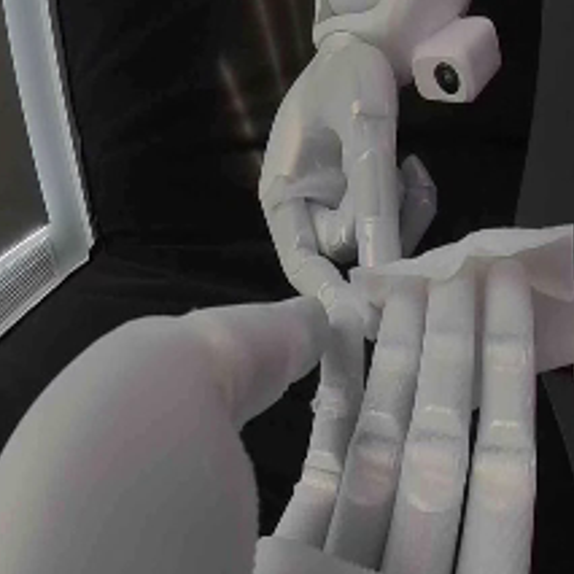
<question>What distance separates the surface at (28, 63) from the camera?</question>
<answer>116.4 cm</answer>
<question>Checking: how far is the surface at (281, 427) from my camera right now?</question>
<answer>81.4 cm</answer>
<question>Who's farther from the camera here, the surface at (49, 243) or the surface at (241, 17)?</question>
<answer>the surface at (49, 243)</answer>
<question>Which is the more distant of the surface at (4, 12) and the surface at (60, 173)?</question>
<answer>the surface at (60, 173)</answer>
<question>What depth does the camera see the surface at (157, 208) at?</question>
<answer>139.8 cm</answer>
<question>Distance from the surface at (49, 243) to the surface at (4, 12)?</question>
<answer>80.0 cm</answer>
